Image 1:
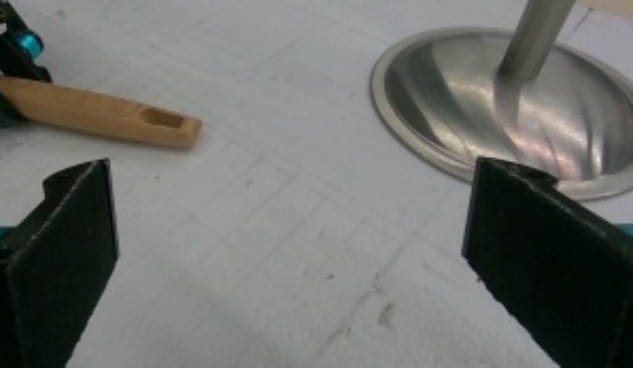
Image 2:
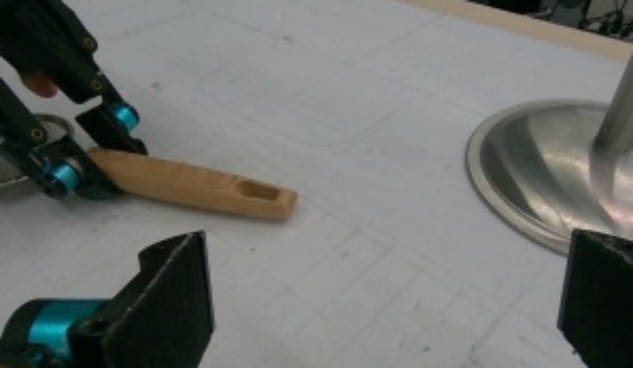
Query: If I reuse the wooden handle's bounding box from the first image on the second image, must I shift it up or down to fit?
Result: Down.
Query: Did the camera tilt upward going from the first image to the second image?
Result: Yes.
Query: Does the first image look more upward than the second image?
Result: No.
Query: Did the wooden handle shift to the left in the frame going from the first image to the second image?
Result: No.
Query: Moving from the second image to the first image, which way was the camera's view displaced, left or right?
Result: Right.
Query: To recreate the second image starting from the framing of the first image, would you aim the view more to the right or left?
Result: Left.
